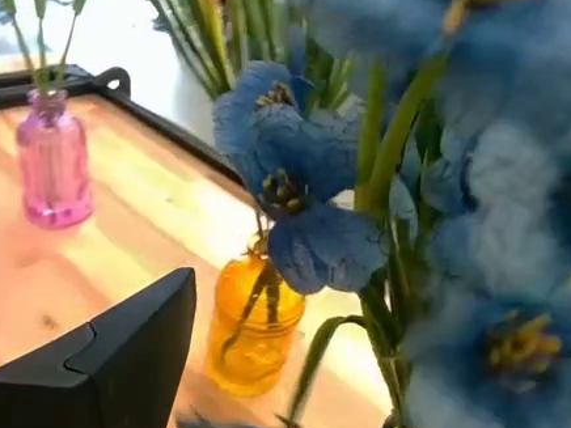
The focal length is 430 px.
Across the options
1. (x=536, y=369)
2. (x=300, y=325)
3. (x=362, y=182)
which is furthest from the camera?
(x=300, y=325)

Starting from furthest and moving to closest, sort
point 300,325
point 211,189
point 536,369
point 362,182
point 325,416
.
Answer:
point 211,189, point 300,325, point 325,416, point 362,182, point 536,369

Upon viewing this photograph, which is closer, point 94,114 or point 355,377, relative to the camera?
point 355,377

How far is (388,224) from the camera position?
0.314ft

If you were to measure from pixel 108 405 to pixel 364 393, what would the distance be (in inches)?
13.02

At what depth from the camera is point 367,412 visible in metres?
0.34

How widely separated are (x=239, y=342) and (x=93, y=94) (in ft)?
1.89

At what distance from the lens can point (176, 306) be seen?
89 mm

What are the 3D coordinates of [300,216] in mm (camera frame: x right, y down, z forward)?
(3, 1, 97)

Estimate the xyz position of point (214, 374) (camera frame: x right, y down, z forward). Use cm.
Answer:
(-5.6, 12.5, 32.9)

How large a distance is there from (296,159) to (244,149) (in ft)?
0.04

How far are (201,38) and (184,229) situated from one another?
33.7 cm

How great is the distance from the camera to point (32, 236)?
42.0 centimetres

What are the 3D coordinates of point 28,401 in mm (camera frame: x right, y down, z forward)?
(-28, 20, 45)

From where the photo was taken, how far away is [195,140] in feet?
2.07

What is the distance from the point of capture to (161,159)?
0.59 meters

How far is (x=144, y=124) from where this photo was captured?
2.175 feet

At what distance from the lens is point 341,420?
33.0 cm

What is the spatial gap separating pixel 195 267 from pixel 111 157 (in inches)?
9.24

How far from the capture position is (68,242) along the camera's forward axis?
42.2 cm

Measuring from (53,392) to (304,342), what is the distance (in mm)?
352

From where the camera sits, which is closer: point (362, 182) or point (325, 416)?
point (362, 182)

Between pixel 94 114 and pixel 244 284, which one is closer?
pixel 244 284
